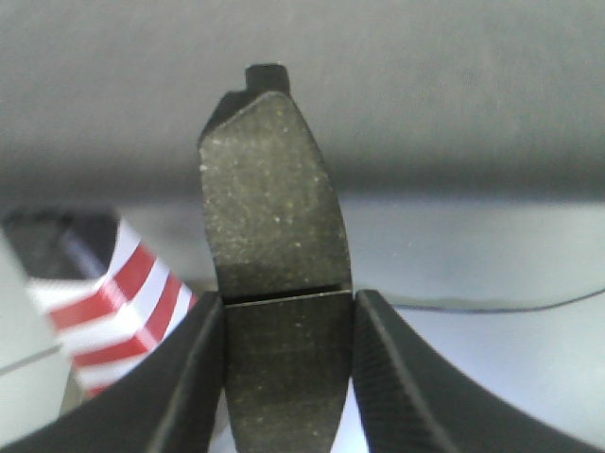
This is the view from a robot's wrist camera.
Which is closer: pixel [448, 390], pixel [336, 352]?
pixel [448, 390]

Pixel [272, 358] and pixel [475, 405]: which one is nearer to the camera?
pixel [475, 405]

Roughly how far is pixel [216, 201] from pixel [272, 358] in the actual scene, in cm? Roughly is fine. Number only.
4

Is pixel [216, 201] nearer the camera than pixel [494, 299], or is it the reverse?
pixel [216, 201]

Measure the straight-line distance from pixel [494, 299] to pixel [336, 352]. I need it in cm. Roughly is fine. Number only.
128

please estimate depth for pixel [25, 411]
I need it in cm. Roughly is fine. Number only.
107

